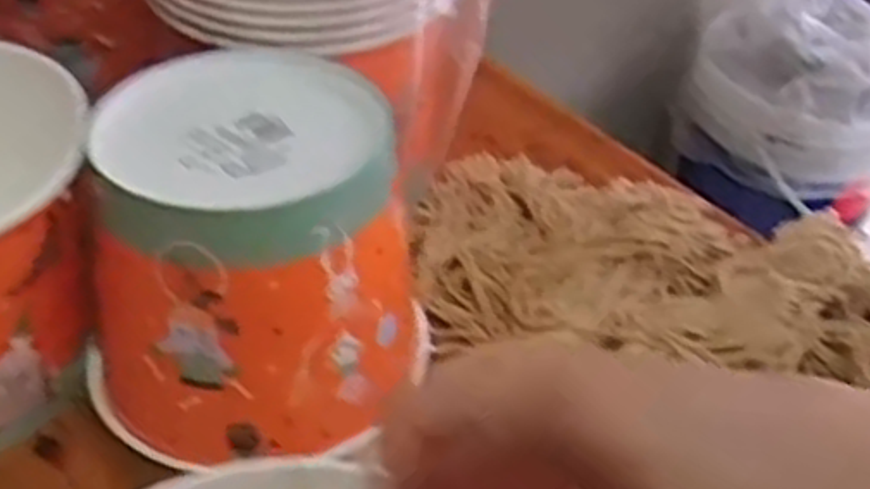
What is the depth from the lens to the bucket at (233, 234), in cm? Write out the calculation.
Opposite edges: (252, 48), (252, 457)
Physical span parallel to the image plane ≈ 19.0 cm
Apparent span = 457 - 48 = 409 px
Focal length ≈ 1110 px
Depth = focal length × physical span / apparent span = 1110 × 19.0 / 409 = 51.6 cm
